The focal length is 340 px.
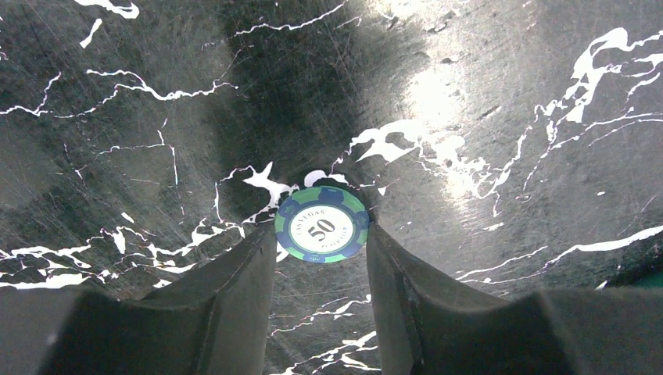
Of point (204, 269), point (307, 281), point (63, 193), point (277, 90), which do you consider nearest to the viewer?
point (204, 269)

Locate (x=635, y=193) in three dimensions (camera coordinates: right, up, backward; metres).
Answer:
(0.132, -0.001, -0.142)

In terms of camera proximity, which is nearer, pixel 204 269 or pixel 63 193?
pixel 204 269

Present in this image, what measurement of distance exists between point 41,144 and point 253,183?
0.078 m

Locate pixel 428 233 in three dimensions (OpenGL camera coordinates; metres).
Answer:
(0.046, -0.019, -0.152)

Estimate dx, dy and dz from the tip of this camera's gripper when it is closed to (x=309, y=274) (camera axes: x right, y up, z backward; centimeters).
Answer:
(-0.5, -2.4, -1.7)

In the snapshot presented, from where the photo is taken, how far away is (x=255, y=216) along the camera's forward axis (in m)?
0.145

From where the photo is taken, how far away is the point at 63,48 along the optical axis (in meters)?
0.104

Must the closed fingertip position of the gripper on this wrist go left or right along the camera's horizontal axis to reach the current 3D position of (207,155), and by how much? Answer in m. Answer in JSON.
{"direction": "left", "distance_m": 0.042}

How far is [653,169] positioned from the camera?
0.443ft

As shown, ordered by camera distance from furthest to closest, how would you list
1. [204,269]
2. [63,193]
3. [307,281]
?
[307,281]
[63,193]
[204,269]

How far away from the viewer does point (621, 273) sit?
17.1cm

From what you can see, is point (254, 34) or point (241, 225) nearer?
point (254, 34)

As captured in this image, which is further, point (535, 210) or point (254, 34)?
point (535, 210)

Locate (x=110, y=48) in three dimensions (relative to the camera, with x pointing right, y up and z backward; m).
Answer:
(-0.067, 0.045, -0.104)

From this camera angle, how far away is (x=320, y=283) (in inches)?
6.73

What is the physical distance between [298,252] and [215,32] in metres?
0.091

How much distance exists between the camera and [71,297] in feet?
0.111

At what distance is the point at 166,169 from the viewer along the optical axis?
13.0cm

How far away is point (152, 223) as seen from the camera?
0.146 m

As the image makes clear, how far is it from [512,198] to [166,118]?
14.0 centimetres

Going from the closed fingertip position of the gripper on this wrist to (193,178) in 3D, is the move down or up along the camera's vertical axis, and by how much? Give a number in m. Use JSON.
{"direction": "up", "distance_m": 0.022}

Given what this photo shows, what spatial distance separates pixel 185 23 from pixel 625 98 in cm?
14.9

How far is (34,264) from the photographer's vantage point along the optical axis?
0.159 meters

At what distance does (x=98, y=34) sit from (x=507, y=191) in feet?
0.517

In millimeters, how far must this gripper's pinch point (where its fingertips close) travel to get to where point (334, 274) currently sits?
30

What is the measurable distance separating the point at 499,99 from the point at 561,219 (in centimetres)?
7.2
